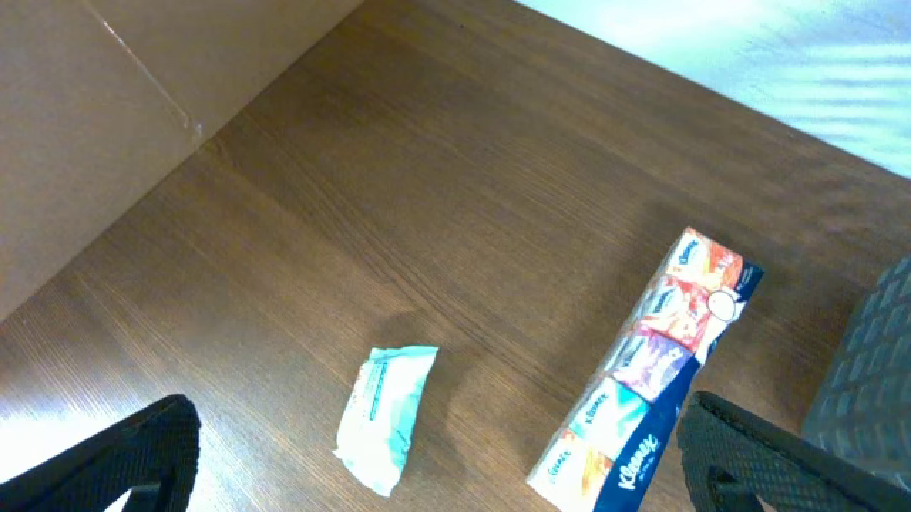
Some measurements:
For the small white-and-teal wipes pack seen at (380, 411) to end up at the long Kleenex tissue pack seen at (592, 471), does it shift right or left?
right
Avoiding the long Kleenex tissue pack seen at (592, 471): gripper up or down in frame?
up
